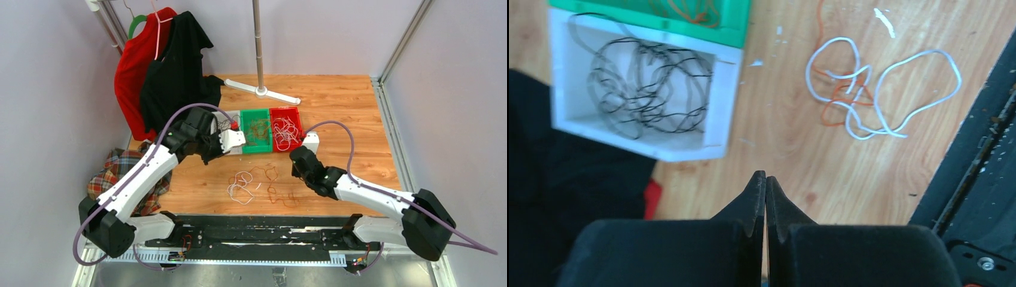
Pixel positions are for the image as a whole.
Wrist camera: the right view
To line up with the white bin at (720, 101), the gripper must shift left.
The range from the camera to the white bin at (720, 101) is 27.2cm.
